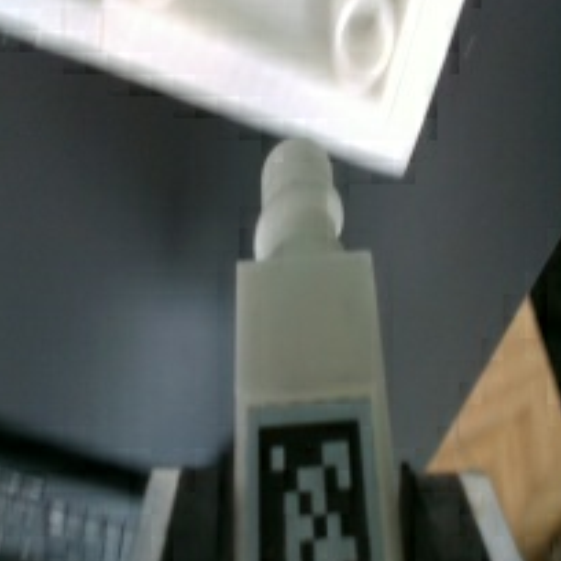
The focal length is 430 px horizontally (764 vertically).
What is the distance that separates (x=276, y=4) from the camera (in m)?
0.24

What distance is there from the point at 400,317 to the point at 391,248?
0.05 metres

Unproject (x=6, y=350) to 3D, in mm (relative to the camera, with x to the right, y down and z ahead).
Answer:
(-252, 36, 406)

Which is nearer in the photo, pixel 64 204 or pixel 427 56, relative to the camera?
pixel 427 56

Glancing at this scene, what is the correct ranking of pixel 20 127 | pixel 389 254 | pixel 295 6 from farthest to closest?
pixel 389 254, pixel 20 127, pixel 295 6

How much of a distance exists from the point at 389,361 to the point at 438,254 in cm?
8.6

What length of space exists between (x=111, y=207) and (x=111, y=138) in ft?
0.12

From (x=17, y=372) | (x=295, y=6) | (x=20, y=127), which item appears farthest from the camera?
(x=17, y=372)

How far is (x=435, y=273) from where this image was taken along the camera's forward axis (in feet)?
1.19

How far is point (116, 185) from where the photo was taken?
1.057 ft

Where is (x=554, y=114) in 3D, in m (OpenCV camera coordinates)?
(0.188, -0.064, 0.295)

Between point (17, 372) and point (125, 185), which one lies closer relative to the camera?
point (125, 185)

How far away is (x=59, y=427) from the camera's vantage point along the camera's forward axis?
1.509 feet

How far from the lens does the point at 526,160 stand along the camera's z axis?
312 mm

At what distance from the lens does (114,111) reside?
29.5 centimetres

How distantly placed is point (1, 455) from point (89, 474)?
86 millimetres

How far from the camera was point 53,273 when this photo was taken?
361mm

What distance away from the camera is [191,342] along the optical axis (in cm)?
40.4

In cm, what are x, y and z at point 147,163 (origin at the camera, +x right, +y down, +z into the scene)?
(-9.6, -4.8, 31.5)

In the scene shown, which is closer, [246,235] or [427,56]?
[427,56]

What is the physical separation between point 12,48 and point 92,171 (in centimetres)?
6.5

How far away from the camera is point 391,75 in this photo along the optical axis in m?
0.25

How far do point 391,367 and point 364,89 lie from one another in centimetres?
20.4
